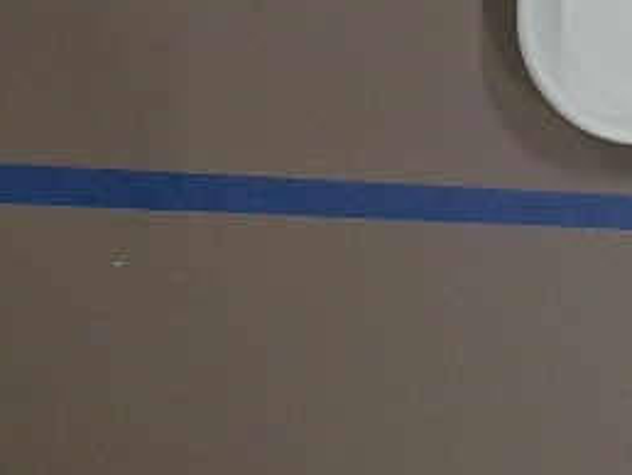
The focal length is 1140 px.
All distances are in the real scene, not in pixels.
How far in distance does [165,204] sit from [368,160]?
0.055 meters

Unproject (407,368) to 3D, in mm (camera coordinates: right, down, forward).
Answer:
(25, 36, 314)

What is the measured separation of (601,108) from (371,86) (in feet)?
0.213

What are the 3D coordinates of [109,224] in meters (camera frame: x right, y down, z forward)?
(-0.052, -0.004, 0.306)

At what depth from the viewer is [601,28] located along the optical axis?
0.316m

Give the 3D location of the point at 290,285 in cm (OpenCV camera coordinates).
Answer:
(-0.7, 1.3, 31.1)

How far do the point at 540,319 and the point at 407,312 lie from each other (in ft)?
0.125

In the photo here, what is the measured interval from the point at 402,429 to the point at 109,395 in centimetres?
7.7

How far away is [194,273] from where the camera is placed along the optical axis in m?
0.309

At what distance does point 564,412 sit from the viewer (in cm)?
31.8

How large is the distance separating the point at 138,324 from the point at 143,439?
30 millimetres

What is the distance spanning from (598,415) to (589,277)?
40 millimetres

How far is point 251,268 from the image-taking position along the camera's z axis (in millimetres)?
310

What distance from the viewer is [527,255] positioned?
12.47 inches

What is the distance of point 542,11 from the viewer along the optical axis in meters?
0.309

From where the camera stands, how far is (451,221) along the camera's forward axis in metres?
0.315

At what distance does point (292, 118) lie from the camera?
0.311 metres

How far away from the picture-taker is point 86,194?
30.6cm
